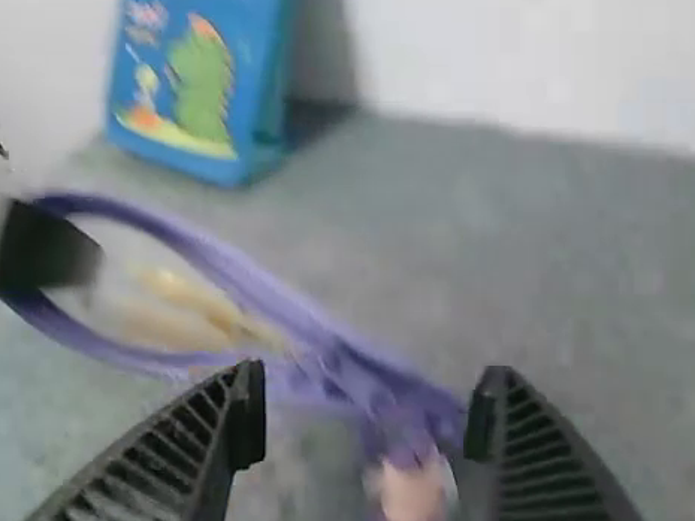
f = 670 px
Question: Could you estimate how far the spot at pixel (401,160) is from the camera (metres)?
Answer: Somewhere near 0.528 metres.

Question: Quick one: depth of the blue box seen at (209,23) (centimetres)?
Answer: The blue box seen at (209,23) sits about 54.6 centimetres away.

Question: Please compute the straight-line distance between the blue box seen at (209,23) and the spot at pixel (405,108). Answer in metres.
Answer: The distance is about 0.180 metres.

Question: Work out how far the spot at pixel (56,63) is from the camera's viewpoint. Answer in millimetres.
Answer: Somewhere near 878 millimetres.

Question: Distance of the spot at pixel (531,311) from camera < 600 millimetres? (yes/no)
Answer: Yes.

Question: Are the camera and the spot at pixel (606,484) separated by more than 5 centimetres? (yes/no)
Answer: Yes.

